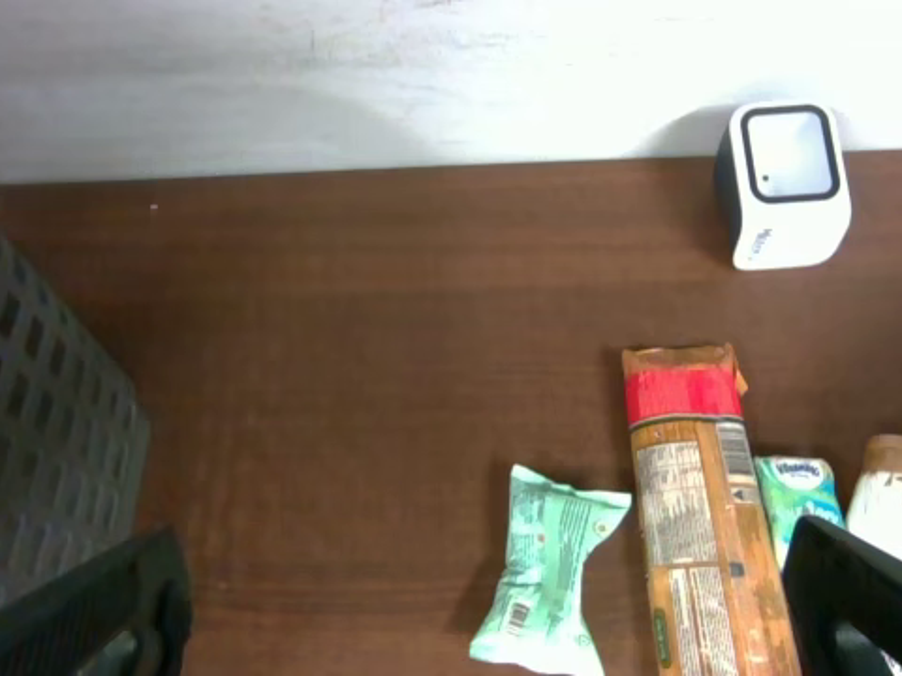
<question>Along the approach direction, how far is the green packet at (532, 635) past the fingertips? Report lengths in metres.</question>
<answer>roughly 0.192m</answer>
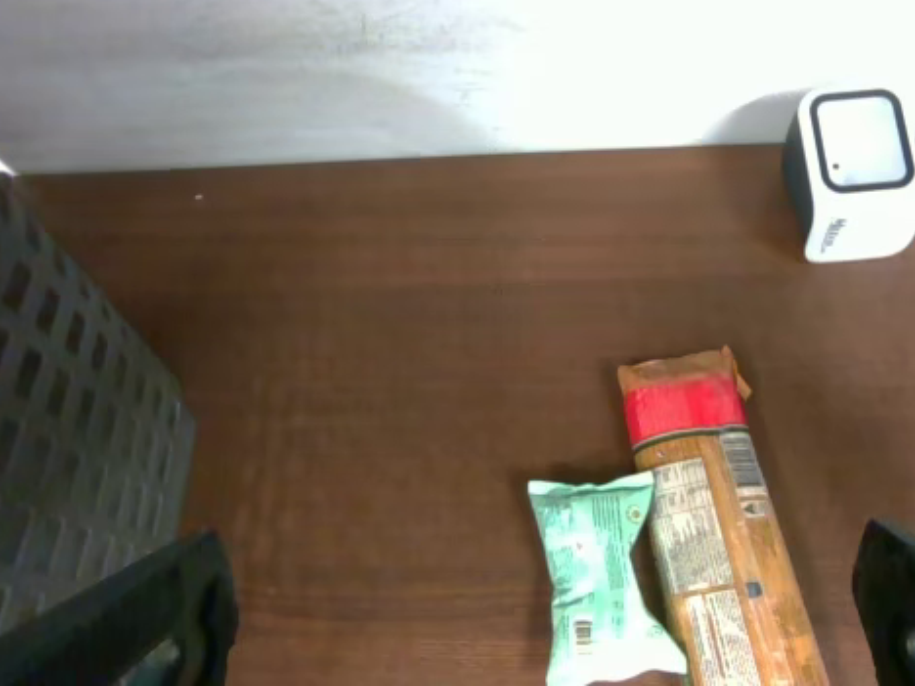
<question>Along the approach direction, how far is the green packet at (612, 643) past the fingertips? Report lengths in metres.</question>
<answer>roughly 0.191m</answer>
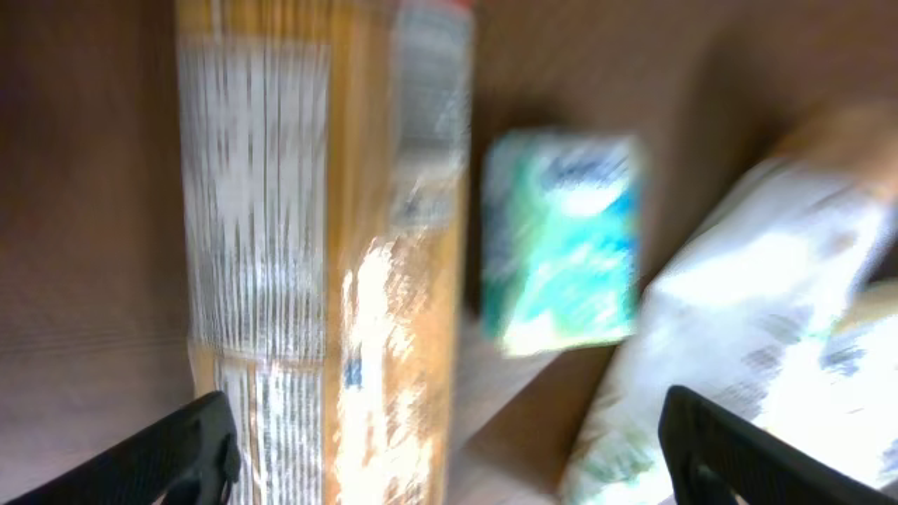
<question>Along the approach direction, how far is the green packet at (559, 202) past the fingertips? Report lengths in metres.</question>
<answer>roughly 0.056m</answer>
